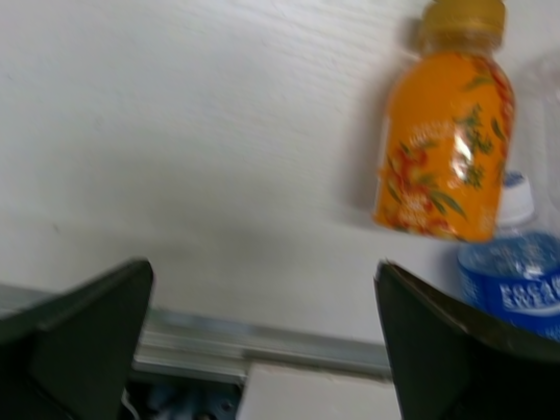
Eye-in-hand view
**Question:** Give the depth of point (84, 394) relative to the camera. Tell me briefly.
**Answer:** Estimated at 9.8 centimeters.

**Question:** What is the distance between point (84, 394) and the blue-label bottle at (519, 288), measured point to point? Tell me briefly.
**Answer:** Roughly 22.9 centimeters.

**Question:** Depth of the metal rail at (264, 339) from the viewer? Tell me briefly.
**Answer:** Somewhere near 29.1 centimeters.

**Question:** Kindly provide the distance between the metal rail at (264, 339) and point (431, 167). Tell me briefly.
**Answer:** roughly 17.2 centimeters

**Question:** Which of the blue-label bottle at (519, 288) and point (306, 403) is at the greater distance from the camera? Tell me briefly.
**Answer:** The more distant is point (306, 403).

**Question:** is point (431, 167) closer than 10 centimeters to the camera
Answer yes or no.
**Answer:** no

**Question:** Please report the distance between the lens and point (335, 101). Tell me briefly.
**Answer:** About 23.6 centimeters from the camera.

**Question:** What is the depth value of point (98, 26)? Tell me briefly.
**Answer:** It's roughly 21.2 centimeters from the lens.

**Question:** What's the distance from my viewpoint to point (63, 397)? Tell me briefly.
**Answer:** Roughly 8.8 centimeters from the viewpoint.

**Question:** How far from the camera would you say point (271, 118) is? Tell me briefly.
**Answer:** Depth: 23.6 centimeters.

